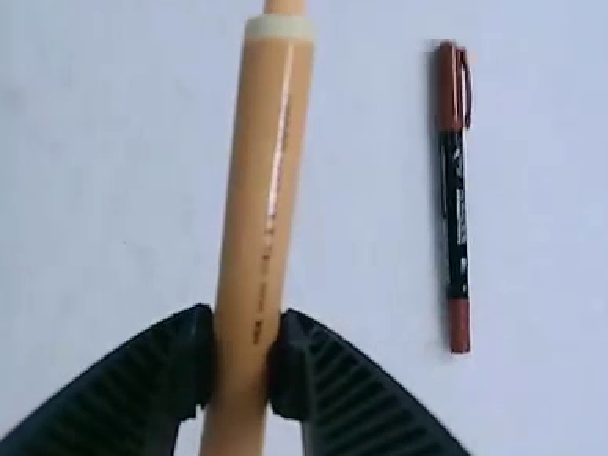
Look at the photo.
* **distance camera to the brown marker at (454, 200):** 14 inches
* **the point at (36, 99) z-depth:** 12 inches
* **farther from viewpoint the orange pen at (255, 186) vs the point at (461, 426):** The point at (461, 426)
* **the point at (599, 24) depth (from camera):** 15 inches
